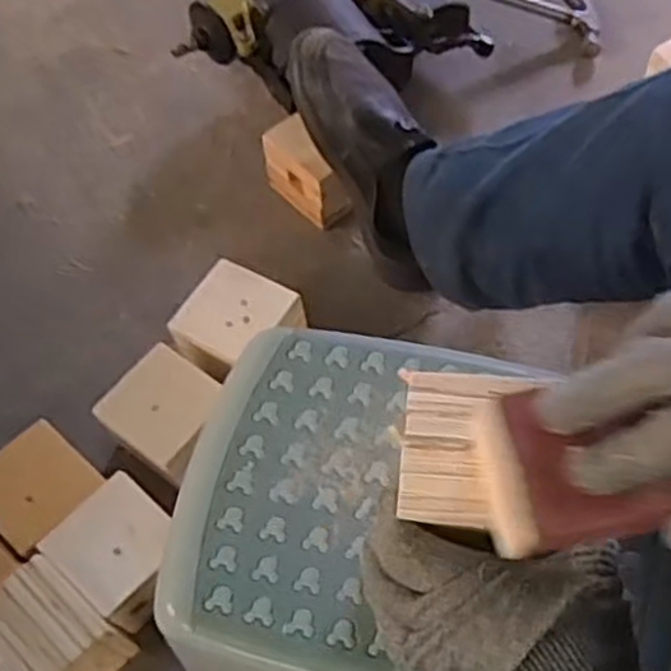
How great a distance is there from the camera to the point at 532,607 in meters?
0.371

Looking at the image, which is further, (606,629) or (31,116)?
(31,116)

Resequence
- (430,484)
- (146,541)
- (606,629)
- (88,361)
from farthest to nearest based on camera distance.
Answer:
(88,361) > (146,541) > (430,484) > (606,629)

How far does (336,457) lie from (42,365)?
1.711 feet

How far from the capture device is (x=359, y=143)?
0.871 metres

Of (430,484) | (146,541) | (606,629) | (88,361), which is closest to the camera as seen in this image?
(606,629)

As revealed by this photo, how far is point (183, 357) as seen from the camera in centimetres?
82.8

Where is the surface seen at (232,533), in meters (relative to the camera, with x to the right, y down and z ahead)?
(-0.059, 0.118, 0.496)

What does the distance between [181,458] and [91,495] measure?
0.273 feet

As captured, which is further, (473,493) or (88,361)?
(88,361)

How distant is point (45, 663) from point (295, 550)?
12.49 inches

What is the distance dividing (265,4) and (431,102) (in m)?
0.220

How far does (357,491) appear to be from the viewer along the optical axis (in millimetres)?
503

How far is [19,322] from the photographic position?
3.166 ft

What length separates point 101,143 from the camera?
43.15 inches

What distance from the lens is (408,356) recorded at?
54.9 centimetres

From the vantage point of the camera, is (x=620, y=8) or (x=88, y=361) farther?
(x=620, y=8)

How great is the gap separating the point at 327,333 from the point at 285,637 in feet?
0.653

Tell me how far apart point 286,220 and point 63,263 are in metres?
0.252

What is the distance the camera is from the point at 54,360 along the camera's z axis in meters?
0.939

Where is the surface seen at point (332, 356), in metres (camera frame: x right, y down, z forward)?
(-0.001, 0.015, 0.552)

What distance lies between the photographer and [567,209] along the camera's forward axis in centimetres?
61.8

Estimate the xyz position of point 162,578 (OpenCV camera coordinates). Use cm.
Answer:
(-10.2, 14.6, 50.5)
